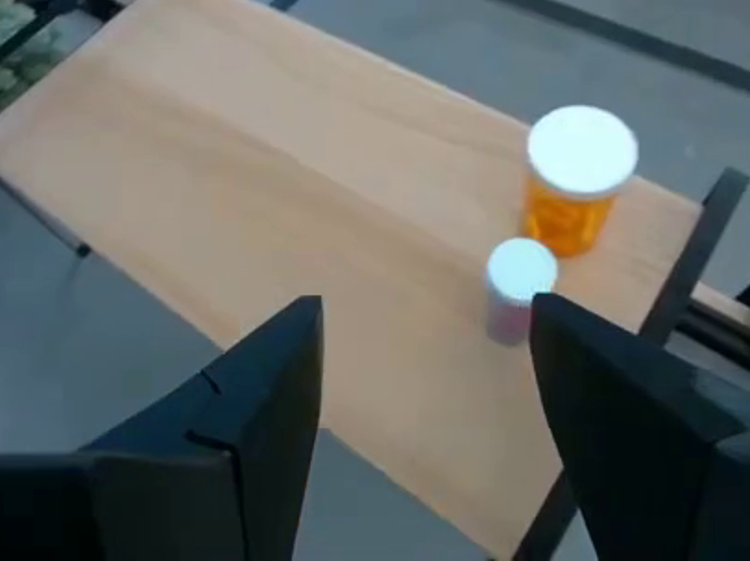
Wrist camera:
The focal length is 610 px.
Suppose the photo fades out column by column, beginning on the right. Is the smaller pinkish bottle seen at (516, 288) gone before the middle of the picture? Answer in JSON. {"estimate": "yes"}
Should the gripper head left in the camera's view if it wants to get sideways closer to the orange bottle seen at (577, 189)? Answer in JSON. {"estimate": "no"}
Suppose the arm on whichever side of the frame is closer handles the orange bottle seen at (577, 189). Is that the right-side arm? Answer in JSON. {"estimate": "yes"}
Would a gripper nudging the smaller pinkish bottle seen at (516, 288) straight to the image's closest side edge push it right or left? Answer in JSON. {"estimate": "right"}
